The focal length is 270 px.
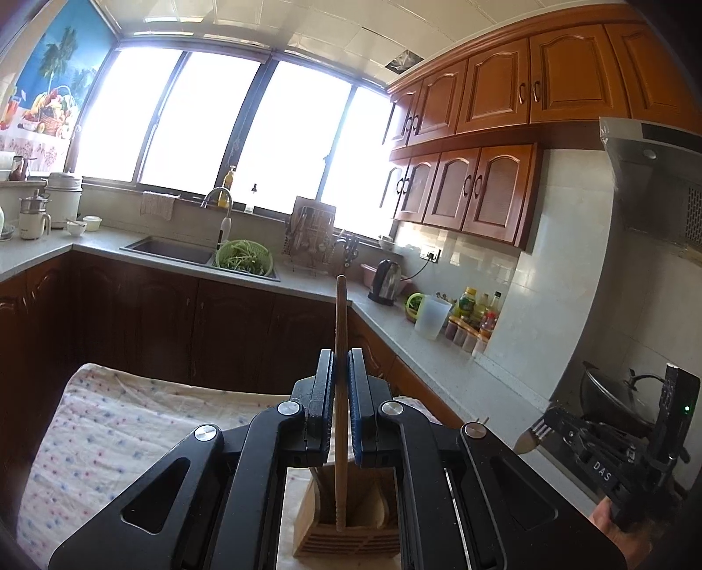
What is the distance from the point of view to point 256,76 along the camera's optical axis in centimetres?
142.9

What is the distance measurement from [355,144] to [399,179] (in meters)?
0.51

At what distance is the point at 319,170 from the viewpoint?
71.04 inches

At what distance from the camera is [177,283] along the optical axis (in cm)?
102.7

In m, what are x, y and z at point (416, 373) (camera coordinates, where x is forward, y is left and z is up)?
(0.782, -0.244, -0.263)

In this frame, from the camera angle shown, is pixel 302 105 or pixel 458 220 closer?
pixel 458 220

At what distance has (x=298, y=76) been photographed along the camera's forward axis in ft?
5.03

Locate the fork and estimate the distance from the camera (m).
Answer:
(532, 435), 0.187 m

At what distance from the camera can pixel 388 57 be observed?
4.047 ft

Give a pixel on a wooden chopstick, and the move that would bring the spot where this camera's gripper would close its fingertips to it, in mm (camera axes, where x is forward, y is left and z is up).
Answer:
[341, 333], offset (2, -2, 12)

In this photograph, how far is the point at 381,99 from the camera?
1.75 m

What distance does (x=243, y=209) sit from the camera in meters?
1.59

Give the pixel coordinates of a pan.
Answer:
(615,395)

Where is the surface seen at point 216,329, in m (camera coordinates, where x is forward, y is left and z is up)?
(1.146, 0.552, -0.191)

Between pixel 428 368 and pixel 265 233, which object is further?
pixel 265 233

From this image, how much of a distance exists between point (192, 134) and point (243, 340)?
1.44 meters

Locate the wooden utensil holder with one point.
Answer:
(346, 541)

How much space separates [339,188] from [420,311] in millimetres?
1207

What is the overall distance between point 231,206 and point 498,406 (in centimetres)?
156.7

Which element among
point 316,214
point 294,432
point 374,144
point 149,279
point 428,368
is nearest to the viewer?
point 294,432

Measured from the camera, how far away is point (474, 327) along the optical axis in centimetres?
111.4
